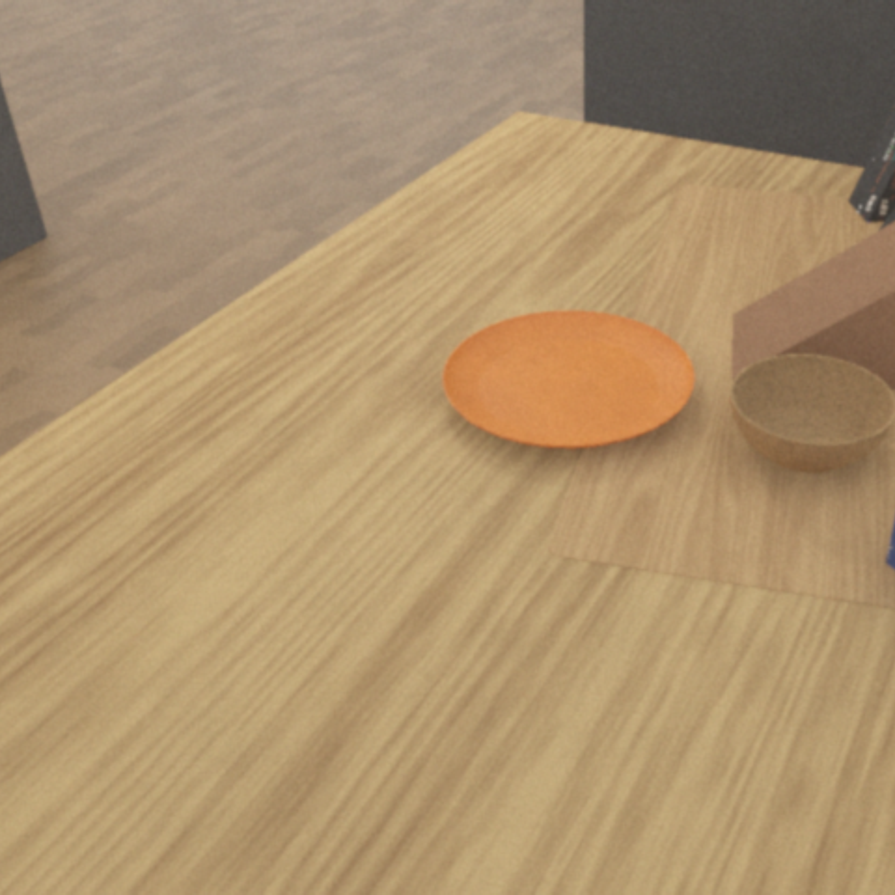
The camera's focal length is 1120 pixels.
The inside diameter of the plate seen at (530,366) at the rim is 161 mm.
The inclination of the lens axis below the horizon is 36°.
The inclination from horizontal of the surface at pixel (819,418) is 1°.
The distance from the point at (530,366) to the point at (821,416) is 194 mm.
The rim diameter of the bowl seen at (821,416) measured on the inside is 93 mm.
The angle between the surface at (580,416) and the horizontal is 0°.
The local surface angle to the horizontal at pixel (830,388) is 60°.
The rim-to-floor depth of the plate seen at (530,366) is 10 mm.
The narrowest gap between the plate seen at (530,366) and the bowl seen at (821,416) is 32 mm.
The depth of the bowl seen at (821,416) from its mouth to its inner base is 29 mm.
